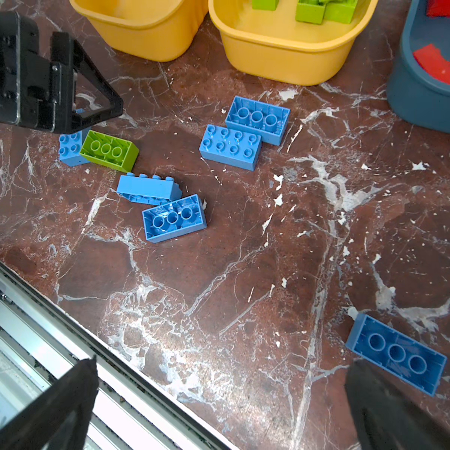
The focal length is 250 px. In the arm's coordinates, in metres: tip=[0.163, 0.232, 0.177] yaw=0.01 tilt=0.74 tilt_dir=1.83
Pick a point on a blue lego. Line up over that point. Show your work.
Blue lego: pixel (381, 344)
Going straight down, the gripper lands at: (252, 323)
Error right in the picture ≈ 0.110 m
Error up in the picture ≈ -0.013 m
Picture right, in the arm's axes = (cos(yaw), sin(yaw)) = (cos(0.01), sin(0.01)) = (1.000, 0.010)
Picture up, in the arm's axes = (-sin(yaw), cos(yaw)) = (-0.010, 1.000)
Move = error right × picture right + error up × picture up = 0.110 × (1.000, 0.010) + (-0.013) × (-0.010, 1.000) = (0.110, -0.012) m
Goal = tip + move = (0.163, 0.232) + (0.110, -0.012) = (0.273, 0.220) m
Distance to move = √(0.110² + (-0.012)²) = 0.111 m
Lined up before moving (within 0.02 m)? 0.111 ≥ 0.02, so no
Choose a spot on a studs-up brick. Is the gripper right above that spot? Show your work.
Studs-up brick: pixel (151, 191)
Going straight down, the gripper lands at: (252, 323)
Error right in the picture ≈ -0.101 m
Error up in the picture ≈ 0.127 m
Picture right, in the arm's axes = (cos(yaw), sin(yaw)) = (cos(0.01), sin(0.01)) = (1.000, 0.010)
Picture up, in the arm's axes = (-sin(yaw), cos(yaw)) = (-0.010, 1.000)
Move = error right × picture right + error up × picture up = -0.101 × (1.000, 0.010) + 0.127 × (-0.010, 1.000) = (-0.102, 0.126) m
Goal = tip + move = (0.163, 0.232) + (-0.102, 0.126) = (0.061, 0.358) m
Distance to move = √((-0.102)² + 0.126²) = 0.162 m
Lined up (within 0.02 m)? 0.162 ≥ 0.02, so no
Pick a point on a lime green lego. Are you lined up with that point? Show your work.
Lime green lego: pixel (106, 150)
Going straight down, the gripper lands at: (252, 323)
Error right in the picture ≈ -0.172 m
Error up in the picture ≈ 0.189 m
Picture right, in the arm's axes = (cos(yaw), sin(yaw)) = (cos(0.01), sin(0.01)) = (1.000, 0.010)
Picture up, in the arm's axes = (-sin(yaw), cos(yaw)) = (-0.010, 1.000)
Move = error right × picture right + error up × picture up = -0.172 × (1.000, 0.010) + 0.189 × (-0.010, 1.000) = (-0.174, 0.187) m
Goal = tip + move = (0.163, 0.232) + (-0.174, 0.187) = (-0.011, 0.419) m
Distance to move = √((-0.174)² + 0.187²) = 0.255 m
Lined up (within 0.02 m)? 0.255 ≥ 0.02, so no
